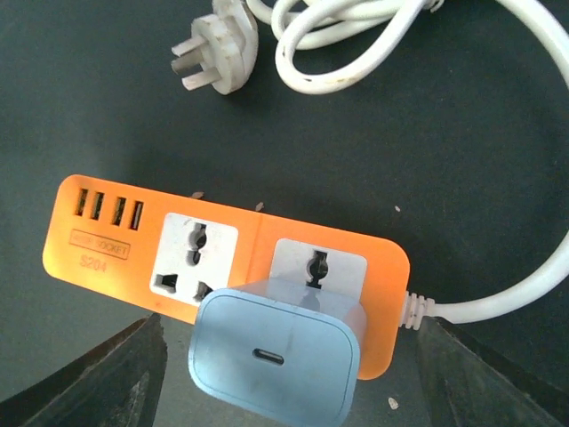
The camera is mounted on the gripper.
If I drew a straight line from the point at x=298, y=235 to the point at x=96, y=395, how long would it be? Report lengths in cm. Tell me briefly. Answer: Approximately 8.0cm.
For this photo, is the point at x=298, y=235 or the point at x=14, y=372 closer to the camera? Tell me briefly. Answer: The point at x=298, y=235, I think.
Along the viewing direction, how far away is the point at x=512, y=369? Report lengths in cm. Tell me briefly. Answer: 6.3cm from the camera.
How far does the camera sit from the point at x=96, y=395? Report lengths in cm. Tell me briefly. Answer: Approximately 6.3cm.
